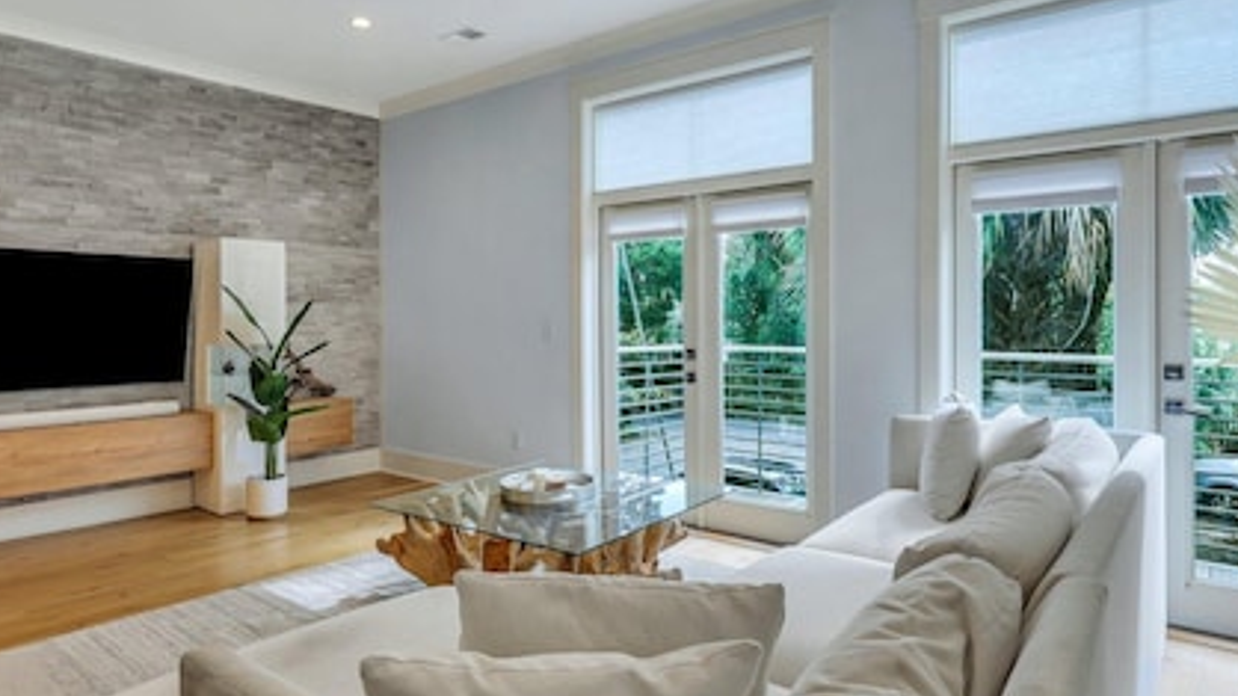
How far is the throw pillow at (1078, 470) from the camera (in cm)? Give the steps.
Edge pixels: (1057, 419), (1083, 514)
True size: about 30.6 cm
Size in the image = sqrt((1083 - 1057)^2 + (514 - 419)^2) = 98 px
Focal length: about 790 px
Depth = focal length * true size / size in the image = 790 * 30.6 / 98 = 246.7 cm
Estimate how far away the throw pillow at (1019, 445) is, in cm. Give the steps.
Edge pixels: (979, 458), (1050, 420)
True size: about 30.1 cm
Size in the image = sqrt((1050 - 979)^2 + (458 - 420)^2) = 81 px
Depth = focal length * true size / size in the image = 790 * 30.1 / 81 = 293.6 cm
